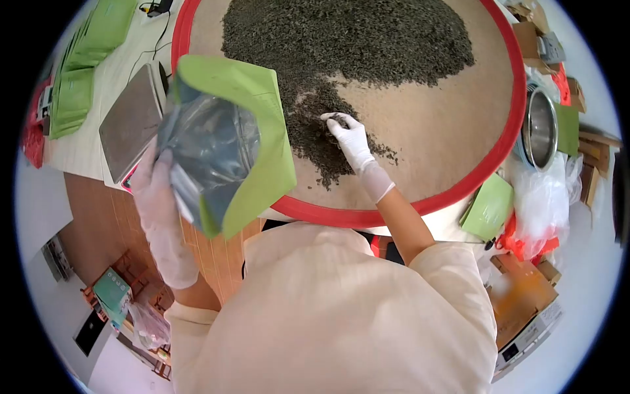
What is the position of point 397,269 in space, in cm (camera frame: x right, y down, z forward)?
(10.3, 9.6, 24.8)

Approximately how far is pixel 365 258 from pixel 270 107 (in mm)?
250

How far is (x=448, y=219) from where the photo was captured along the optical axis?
0.576 m

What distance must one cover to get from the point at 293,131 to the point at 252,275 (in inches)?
13.53

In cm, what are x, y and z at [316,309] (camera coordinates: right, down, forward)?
(-0.6, 12.7, 20.6)

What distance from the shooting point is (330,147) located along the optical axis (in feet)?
1.544

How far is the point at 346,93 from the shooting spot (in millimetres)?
446

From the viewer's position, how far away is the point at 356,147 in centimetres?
38.8

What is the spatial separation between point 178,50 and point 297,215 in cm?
47.1

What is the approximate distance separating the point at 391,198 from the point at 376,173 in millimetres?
57

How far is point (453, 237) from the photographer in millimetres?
590

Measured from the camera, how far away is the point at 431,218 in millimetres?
566

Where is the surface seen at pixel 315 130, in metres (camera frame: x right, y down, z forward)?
(-0.014, -0.159, 0.461)

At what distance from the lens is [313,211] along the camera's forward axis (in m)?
0.473

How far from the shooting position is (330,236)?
44.3 centimetres

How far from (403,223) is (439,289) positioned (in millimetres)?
146

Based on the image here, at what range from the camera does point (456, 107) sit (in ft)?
1.337

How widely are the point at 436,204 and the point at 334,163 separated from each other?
27.8 cm
